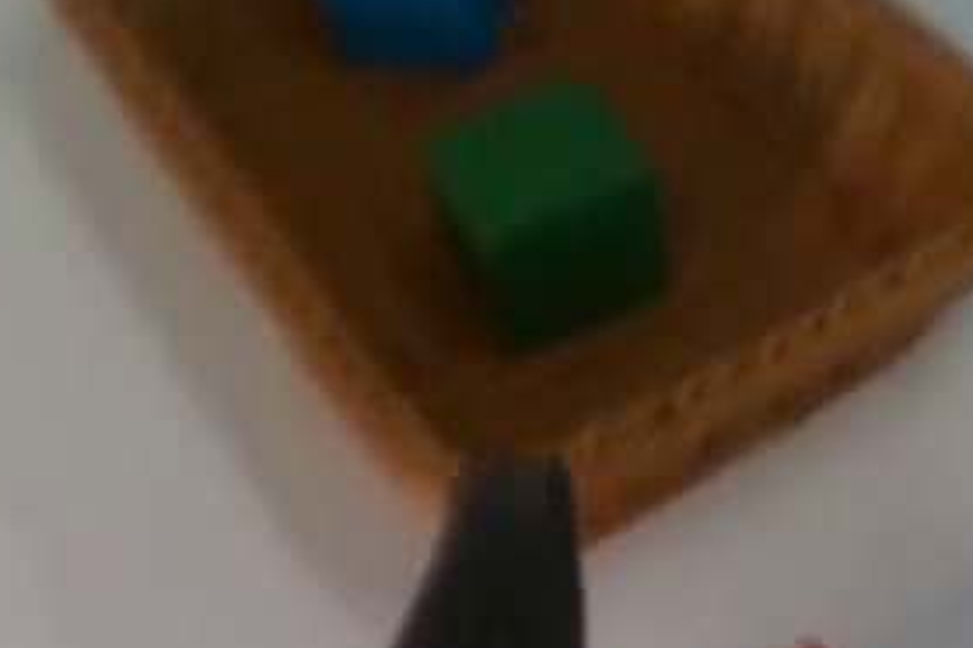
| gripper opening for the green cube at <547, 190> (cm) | 6 |
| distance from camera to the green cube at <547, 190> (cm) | 57 |
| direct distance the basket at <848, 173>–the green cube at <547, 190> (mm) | 101 |
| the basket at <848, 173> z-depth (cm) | 62 |
